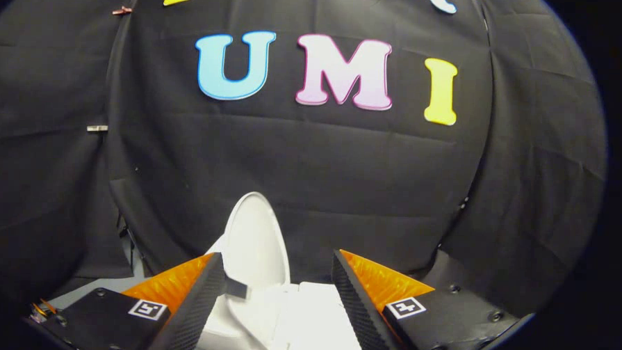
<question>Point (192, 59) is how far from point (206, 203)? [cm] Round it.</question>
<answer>76 centimeters</answer>
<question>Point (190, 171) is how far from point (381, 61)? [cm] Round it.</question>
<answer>98 centimeters</answer>
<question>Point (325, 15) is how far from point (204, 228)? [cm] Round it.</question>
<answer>126 centimeters</answer>
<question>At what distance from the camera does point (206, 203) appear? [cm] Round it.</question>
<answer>96 centimeters</answer>
